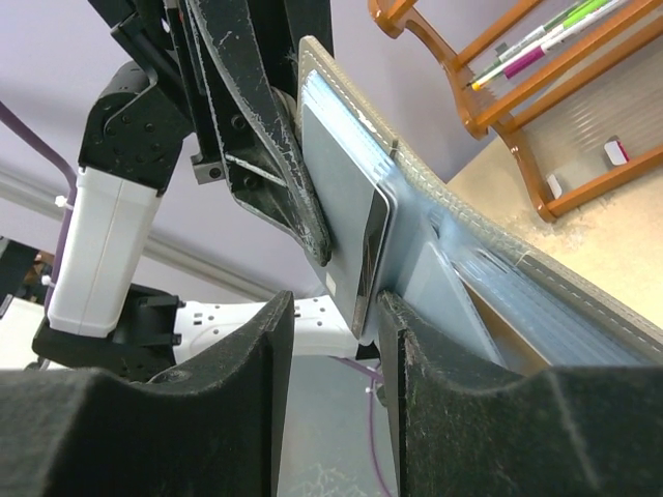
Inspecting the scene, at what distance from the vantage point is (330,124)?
0.125 metres

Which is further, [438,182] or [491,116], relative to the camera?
[491,116]

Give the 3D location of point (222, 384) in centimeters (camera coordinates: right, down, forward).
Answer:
(-1.8, 2.1, 6.4)

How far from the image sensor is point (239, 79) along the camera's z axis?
0.155m

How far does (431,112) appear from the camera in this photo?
629 mm

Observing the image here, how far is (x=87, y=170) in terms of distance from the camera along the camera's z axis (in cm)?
29.2

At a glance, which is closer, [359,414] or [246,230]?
[359,414]

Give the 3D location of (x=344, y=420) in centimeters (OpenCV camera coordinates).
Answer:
(0.9, 25.6, 62.2)

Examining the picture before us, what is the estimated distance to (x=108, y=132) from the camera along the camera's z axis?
0.277 meters

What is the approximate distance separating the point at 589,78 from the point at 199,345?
0.574 metres

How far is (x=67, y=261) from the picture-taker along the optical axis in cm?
32.7

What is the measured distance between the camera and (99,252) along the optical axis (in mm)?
329

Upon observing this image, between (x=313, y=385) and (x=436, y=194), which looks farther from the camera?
(x=313, y=385)

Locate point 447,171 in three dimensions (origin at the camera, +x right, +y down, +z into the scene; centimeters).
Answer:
(18.8, -14.3, 70.3)

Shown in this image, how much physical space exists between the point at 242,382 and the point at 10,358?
9.721 feet

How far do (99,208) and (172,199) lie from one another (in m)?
0.372

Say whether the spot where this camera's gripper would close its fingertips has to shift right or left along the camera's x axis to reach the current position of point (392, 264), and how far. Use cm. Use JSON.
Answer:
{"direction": "right", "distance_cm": 1.8}

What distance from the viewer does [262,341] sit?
0.095 metres

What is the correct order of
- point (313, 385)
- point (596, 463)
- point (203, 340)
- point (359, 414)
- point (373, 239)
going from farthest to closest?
point (313, 385)
point (359, 414)
point (203, 340)
point (373, 239)
point (596, 463)

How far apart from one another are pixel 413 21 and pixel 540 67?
14.2cm

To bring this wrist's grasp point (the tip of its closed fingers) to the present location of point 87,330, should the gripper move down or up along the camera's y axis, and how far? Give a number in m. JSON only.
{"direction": "down", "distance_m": 0.054}

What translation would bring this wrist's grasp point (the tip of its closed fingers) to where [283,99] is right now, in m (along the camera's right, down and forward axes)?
(-0.022, -0.080, 0.020)

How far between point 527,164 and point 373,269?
461mm

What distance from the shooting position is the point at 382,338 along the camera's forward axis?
5.17 inches

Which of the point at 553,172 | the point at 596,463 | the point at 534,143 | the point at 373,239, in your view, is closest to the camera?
the point at 596,463

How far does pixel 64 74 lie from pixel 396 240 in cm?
58.6

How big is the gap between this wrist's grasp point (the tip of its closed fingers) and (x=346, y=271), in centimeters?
1.1
